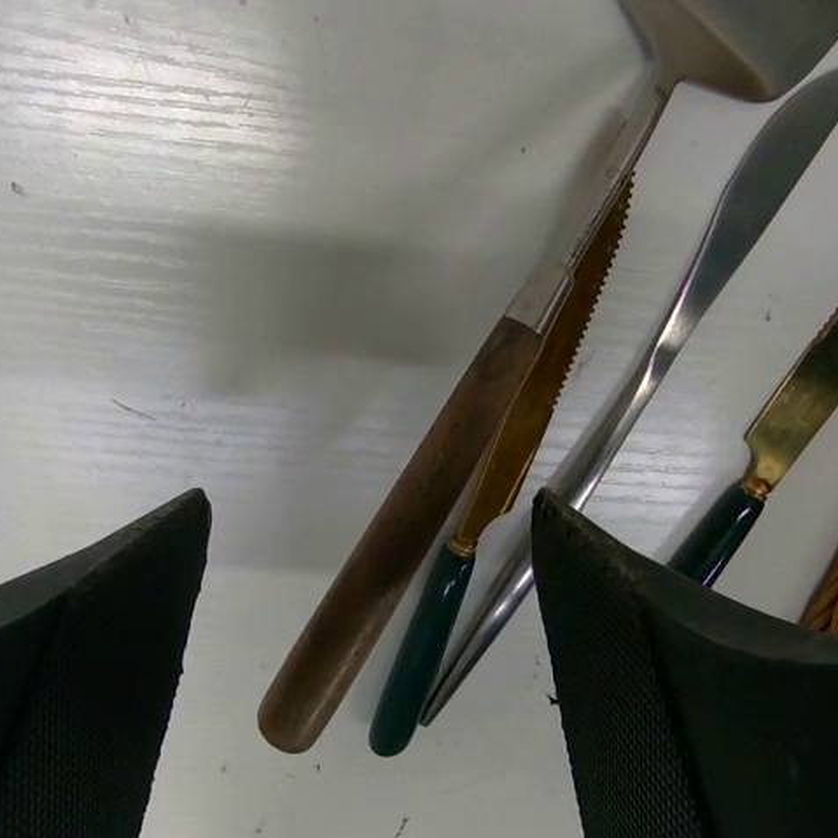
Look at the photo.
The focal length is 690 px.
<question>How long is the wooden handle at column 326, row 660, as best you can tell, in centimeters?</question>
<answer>9.9 cm or so.</answer>
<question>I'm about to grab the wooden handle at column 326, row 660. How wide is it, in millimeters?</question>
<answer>Somewhere near 13 mm.</answer>
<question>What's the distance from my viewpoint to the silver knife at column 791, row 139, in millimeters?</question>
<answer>It's 159 mm away.</answer>
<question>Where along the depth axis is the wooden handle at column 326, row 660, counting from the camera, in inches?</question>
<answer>Somewhere near 5.5 in.</answer>
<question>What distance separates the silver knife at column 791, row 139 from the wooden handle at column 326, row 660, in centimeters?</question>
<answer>roughly 15.8 cm</answer>
